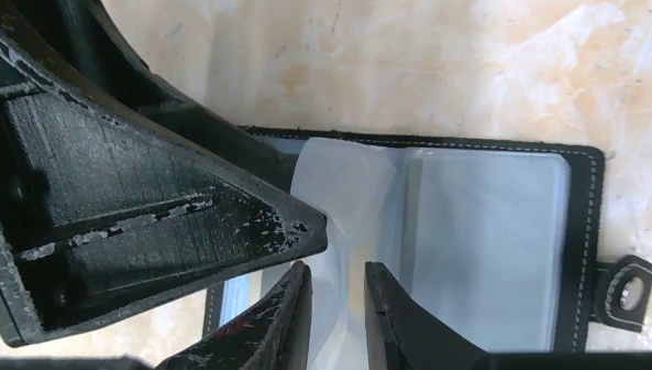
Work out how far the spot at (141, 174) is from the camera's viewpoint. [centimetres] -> 12.9 cm
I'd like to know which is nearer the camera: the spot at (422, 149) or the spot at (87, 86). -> the spot at (87, 86)
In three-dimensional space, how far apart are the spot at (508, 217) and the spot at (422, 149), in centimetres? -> 4.1 cm
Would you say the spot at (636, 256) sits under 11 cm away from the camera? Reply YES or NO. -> NO
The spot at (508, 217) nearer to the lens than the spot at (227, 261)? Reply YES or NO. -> NO
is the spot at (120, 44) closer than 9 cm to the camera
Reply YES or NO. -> NO
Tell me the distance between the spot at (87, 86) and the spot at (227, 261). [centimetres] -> 5.8 cm
